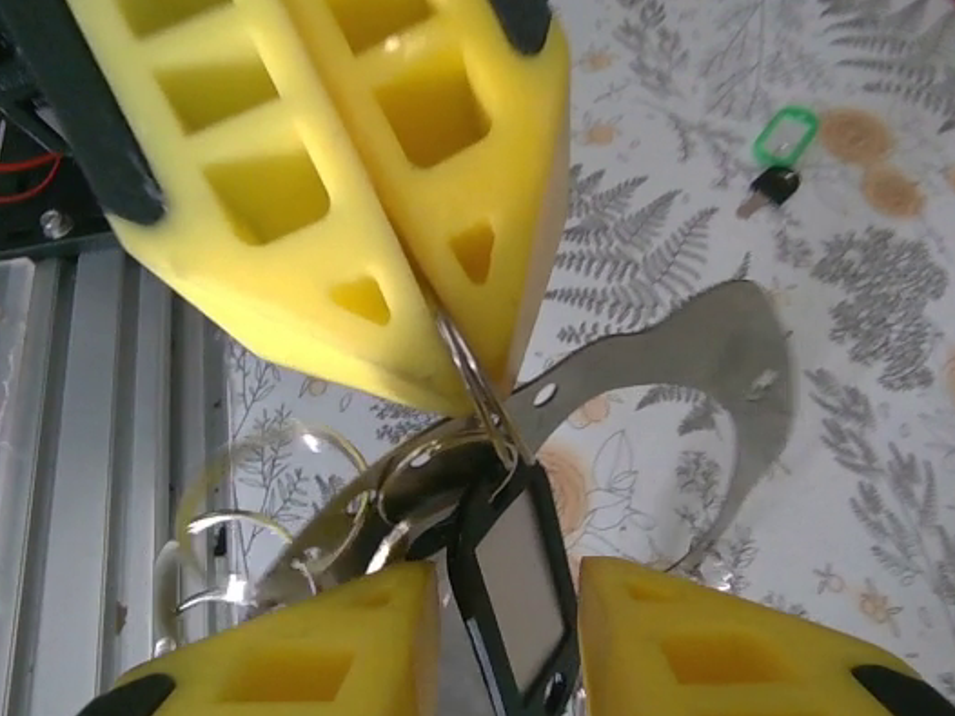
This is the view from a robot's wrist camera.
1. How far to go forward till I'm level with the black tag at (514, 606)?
It's 0.7cm.
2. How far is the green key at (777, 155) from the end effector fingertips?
It's 31.9cm.
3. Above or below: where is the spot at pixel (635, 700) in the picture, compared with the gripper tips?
The spot at pixel (635, 700) appears below the gripper tips in the picture.
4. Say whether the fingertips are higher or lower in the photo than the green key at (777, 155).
In the photo, the fingertips appear lower than the green key at (777, 155).
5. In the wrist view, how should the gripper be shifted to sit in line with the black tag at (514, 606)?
Move 0.1cm right and 0.9cm down to align with the black tag at (514, 606).
